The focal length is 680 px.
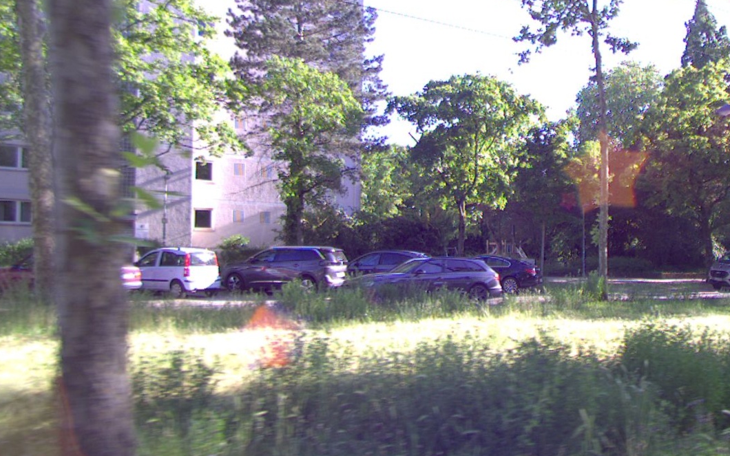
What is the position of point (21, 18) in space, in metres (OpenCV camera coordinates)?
(-1.13, -0.68, 2.50)

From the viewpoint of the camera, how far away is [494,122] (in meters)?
31.2

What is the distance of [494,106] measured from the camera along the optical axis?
28254mm

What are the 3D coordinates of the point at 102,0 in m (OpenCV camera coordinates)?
(-0.93, -0.79, 2.66)

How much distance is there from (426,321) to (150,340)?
15.4 ft

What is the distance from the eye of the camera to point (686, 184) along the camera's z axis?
119ft

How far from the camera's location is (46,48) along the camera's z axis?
101 inches

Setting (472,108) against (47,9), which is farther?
(472,108)

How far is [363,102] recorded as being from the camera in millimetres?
34918

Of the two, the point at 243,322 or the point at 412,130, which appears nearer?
the point at 243,322

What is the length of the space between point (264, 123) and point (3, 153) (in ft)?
53.4

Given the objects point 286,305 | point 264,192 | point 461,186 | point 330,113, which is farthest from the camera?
point 264,192

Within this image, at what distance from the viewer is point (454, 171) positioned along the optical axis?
3219 cm

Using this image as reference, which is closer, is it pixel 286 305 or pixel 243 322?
pixel 243 322

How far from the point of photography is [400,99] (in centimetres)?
3100

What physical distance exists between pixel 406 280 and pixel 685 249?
4008 centimetres

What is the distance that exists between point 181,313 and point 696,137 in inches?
1008

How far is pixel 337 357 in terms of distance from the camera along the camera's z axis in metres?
5.31

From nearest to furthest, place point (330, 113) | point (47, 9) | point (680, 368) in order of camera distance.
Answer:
point (47, 9) → point (680, 368) → point (330, 113)

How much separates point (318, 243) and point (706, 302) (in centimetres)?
2198

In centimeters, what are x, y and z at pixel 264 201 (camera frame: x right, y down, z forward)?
(-608, -157, 4382)

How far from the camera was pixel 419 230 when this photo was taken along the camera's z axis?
3726 centimetres

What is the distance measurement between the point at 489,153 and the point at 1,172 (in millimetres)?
25274
